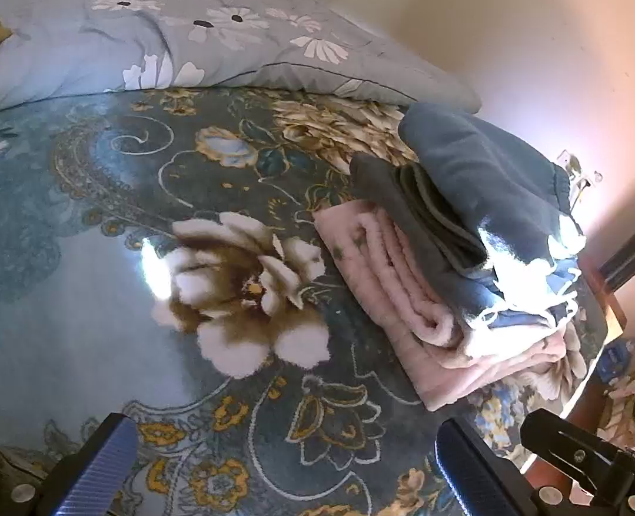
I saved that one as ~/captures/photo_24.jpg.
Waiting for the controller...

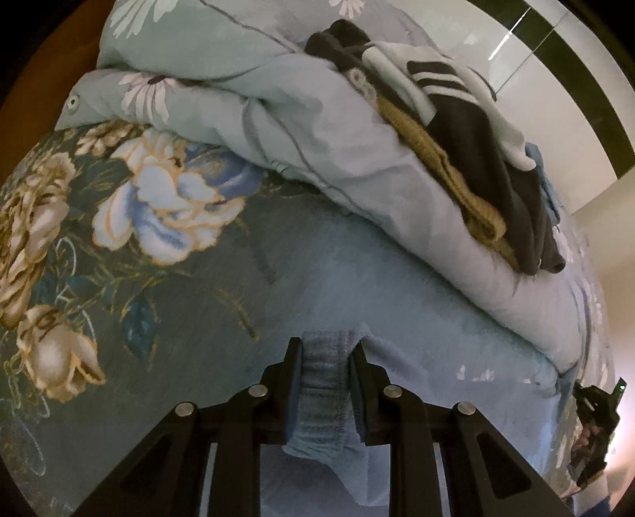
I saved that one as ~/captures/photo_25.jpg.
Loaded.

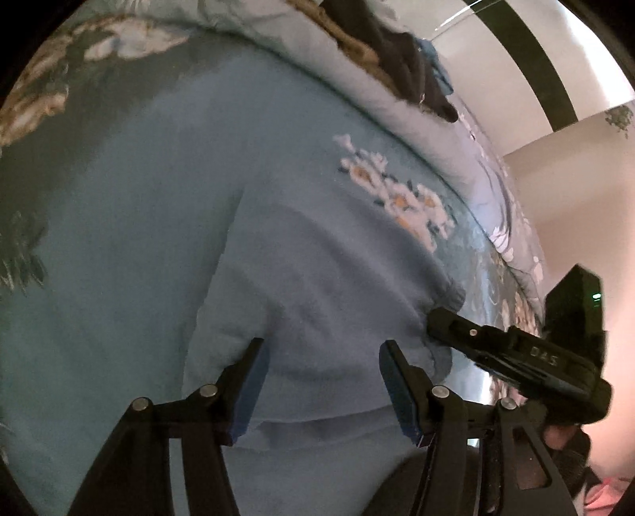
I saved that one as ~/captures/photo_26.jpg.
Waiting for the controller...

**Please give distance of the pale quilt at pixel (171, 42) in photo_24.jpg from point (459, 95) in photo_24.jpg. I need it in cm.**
64.9 cm

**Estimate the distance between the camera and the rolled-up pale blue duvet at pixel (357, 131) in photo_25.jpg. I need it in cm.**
17.8 cm

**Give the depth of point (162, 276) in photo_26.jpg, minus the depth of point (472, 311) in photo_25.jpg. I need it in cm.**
-12.1 cm

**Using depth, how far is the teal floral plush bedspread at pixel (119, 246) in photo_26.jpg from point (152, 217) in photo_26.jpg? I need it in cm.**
3.0 cm

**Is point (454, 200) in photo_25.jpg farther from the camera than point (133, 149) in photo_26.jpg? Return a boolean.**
true

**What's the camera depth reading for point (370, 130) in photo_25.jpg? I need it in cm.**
18.3 cm

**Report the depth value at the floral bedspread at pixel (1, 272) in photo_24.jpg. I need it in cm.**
20.8 cm

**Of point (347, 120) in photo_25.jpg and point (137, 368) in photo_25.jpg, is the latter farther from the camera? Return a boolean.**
false

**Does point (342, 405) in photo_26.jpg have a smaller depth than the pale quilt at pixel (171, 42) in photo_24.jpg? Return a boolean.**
true

